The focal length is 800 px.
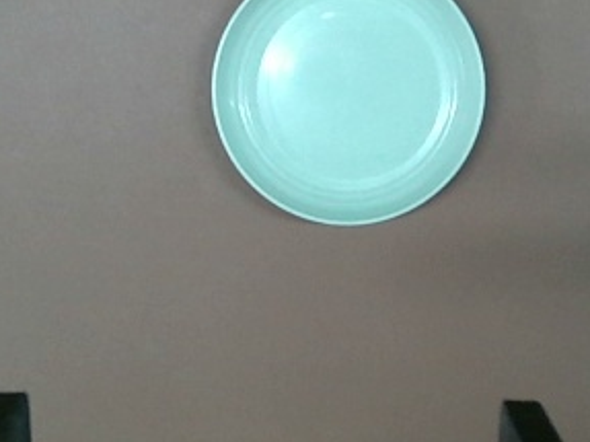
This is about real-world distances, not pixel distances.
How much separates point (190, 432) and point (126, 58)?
300 mm

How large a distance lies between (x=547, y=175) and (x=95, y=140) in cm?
35.0

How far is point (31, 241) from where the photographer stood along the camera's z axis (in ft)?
2.09

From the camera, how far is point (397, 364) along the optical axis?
2.093ft

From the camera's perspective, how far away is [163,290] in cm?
63.8

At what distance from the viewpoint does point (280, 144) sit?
607 mm

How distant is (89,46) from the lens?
23.93 inches

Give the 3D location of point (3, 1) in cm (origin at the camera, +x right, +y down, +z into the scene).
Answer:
(-22.5, -17.0, 60.5)

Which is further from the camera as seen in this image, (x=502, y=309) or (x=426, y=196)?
(x=502, y=309)

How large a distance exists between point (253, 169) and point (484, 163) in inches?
6.92

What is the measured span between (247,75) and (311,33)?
5.7 cm

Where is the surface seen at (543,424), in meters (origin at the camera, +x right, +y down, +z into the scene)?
(0.043, 0.035, 0.142)

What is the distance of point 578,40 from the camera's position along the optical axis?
0.59 metres

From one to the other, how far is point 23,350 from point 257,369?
0.19 metres

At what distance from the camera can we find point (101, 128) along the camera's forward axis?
24.35 inches

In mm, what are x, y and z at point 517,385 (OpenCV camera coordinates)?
(175, 128, 635)

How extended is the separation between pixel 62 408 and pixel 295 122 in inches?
11.66

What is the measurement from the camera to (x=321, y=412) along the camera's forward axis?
2.127 feet

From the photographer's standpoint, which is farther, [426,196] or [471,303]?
[471,303]

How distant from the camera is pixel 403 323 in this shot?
0.63 metres
